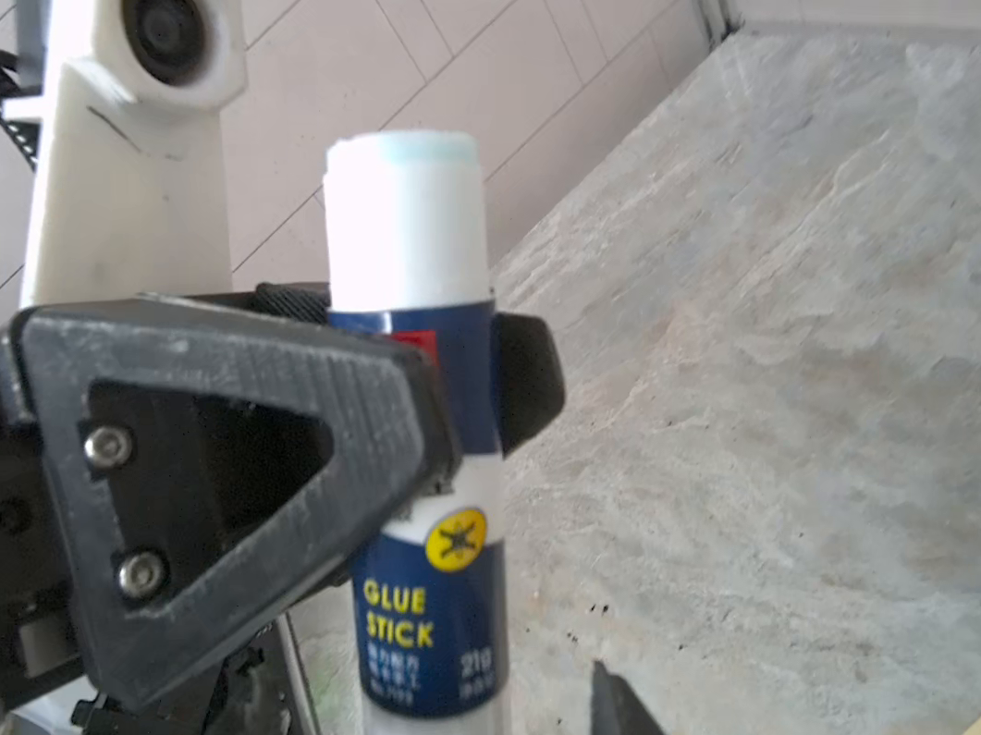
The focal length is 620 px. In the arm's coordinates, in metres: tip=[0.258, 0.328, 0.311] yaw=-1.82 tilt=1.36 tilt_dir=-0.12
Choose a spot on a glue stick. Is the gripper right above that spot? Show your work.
Glue stick: pixel (423, 528)
Going straight down, the gripper lands at: (425, 714)
Offset right in the image ≈ 0.015 m
Offset up in the image ≈ 0.012 m
Image right, in the arm's axes = (cos(yaw), sin(yaw)) = (cos(-1.82), sin(-1.82)) = (-0.247, -0.969)
Image up, in the arm's axes = (-sin(yaw), cos(yaw)) = (0.969, -0.247)
Move = offset right * image right + offset up * image up = 0.015 * (-0.247, -0.969) + 0.012 * (0.969, -0.247) = (0.008, -0.017) m
Target = tip + move = (0.258, 0.328) + (0.008, -0.017) = (0.266, 0.311) m
Distance to move = sqrt(0.008^2 + (-0.017)^2) = 0.019 m
Lined up (within 0.02 m)? 0.019 < 0.02, so yes
